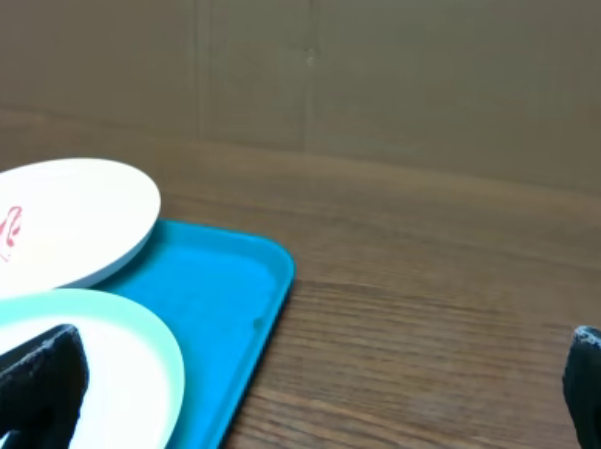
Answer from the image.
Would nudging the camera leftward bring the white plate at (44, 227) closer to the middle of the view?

yes

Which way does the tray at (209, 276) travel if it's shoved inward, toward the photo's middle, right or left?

right

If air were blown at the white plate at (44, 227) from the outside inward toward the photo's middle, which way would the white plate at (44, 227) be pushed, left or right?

right

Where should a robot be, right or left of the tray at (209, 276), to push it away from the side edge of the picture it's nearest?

left

